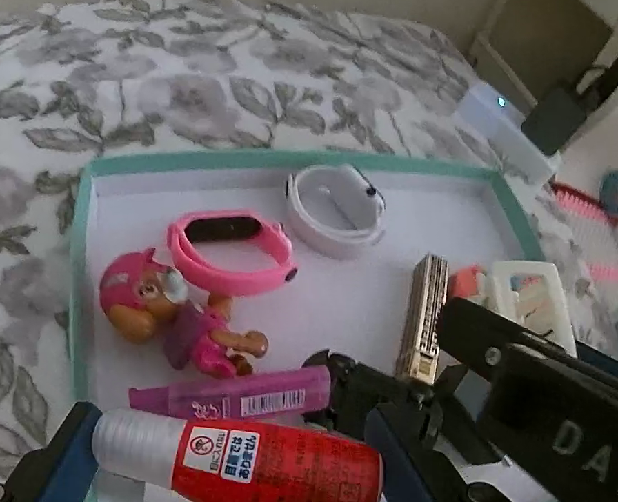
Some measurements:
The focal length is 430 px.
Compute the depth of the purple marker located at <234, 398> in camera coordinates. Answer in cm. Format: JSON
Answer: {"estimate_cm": 15.1}
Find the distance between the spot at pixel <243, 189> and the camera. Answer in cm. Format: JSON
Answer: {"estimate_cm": 25.6}
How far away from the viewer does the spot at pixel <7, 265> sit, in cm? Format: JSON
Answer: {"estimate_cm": 19.0}
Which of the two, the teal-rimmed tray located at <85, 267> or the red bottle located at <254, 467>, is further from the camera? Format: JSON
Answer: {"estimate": "teal-rimmed tray"}
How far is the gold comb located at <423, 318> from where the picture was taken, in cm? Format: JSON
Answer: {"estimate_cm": 21.9}
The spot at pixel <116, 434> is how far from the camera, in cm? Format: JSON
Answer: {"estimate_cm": 9.0}
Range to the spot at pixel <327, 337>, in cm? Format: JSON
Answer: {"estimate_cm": 22.1}
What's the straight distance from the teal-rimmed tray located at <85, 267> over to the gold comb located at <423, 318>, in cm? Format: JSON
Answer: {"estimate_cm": 17.6}
